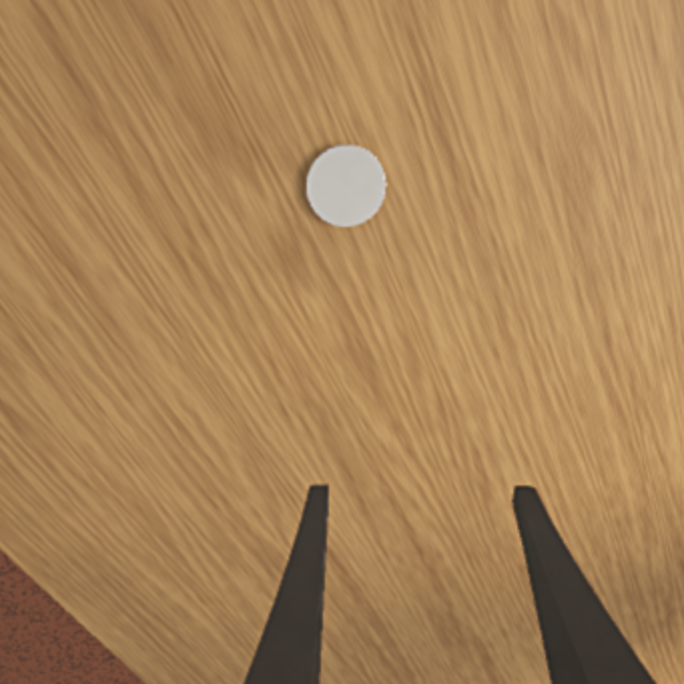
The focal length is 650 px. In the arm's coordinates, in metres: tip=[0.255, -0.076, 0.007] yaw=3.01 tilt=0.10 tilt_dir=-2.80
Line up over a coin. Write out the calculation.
Coin: at (346, 185)
Going straight down, the gripper lands at: (366, 277)
Offset right in the image ≈ -0.006 m
Offset up in the image ≈ 0.028 m
Image right, in the arm's axes = (cos(yaw), sin(yaw)) = (cos(3.01), sin(3.01)) = (-0.991, 0.131)
Image up, in the arm's axes = (-sin(yaw), cos(yaw)) = (-0.131, -0.991)
Move = offset right × image right + offset up × image up = -0.006 × (-0.991, 0.131) + 0.028 × (-0.131, -0.991) = (0.002, -0.029) m
Target = tip + move = (0.255, -0.076) + (0.002, -0.029) = (0.257, -0.105) m
Length of the move = √(0.002² + (-0.029)²) = 0.029 m
Already lined up (within 0.02 m)? 0.029 ≥ 0.02, so no
